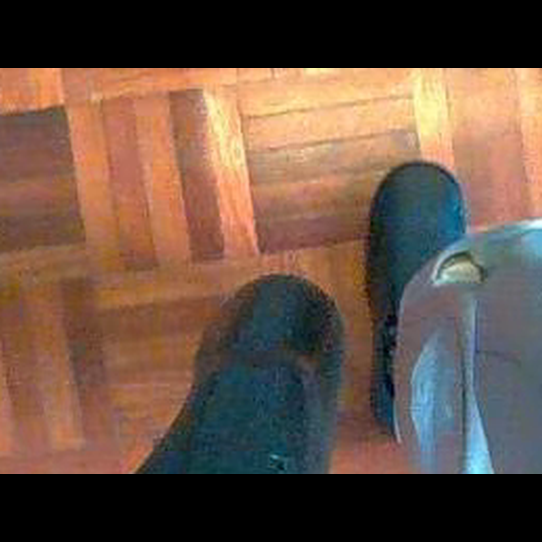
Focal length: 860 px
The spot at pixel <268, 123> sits 63.4 cm from the camera.
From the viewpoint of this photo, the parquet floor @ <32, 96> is 64.8 cm away.
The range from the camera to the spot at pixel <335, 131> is 62.9 cm.
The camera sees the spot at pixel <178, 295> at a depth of 65.5 cm.
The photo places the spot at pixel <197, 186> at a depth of 64.5 cm.
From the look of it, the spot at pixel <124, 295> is 65.7 cm from the camera.
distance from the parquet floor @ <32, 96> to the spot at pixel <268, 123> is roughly 17.1 cm
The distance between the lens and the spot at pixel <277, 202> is 64.1 cm.
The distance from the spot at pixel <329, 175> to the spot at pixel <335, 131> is 3.2 cm.
